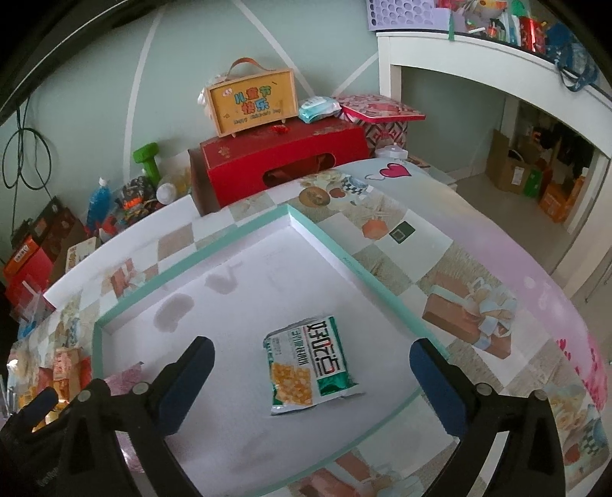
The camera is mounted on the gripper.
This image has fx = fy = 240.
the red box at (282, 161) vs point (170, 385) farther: The red box at (282, 161)
